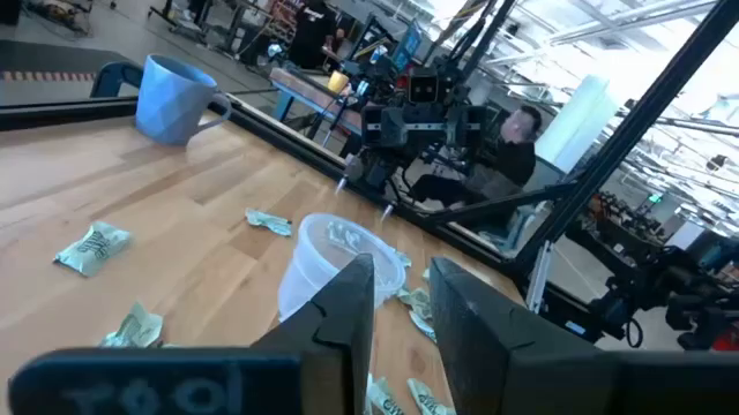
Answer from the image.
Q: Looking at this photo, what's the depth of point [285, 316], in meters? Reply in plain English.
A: From where the picture was taken, point [285, 316] is about 0.346 meters away.
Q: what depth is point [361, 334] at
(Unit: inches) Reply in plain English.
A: In this image, the depth of point [361, 334] is roughly 3.0 inches.
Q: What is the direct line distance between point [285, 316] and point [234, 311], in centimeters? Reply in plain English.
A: A straight line from point [285, 316] to point [234, 311] would be 4.7 centimeters long.
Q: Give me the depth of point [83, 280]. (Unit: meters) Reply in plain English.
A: From where the picture was taken, point [83, 280] is about 0.271 meters away.
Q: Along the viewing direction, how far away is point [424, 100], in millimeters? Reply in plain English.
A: In this image, the depth of point [424, 100] is roughly 564 millimeters.
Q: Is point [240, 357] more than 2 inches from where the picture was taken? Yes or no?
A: no
